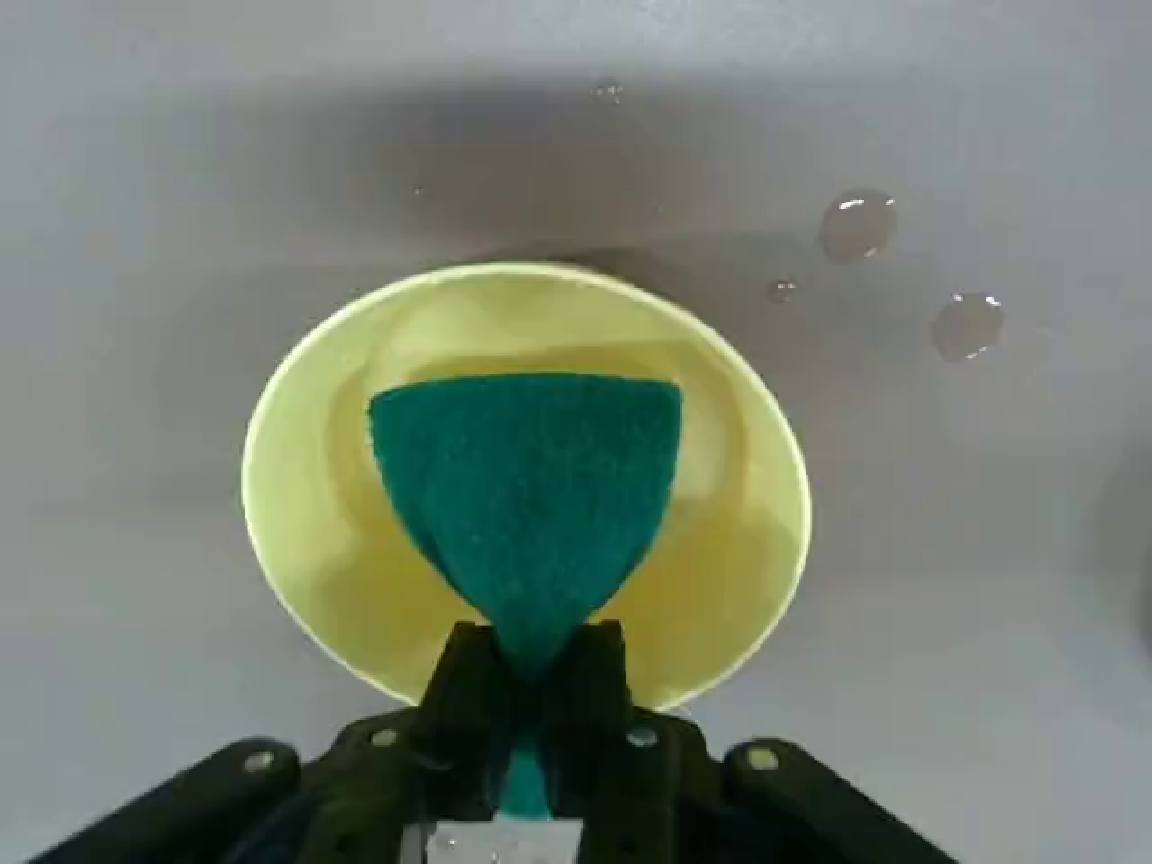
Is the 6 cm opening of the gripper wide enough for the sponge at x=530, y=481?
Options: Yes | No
Yes
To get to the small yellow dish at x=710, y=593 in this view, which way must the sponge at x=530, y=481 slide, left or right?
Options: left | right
right
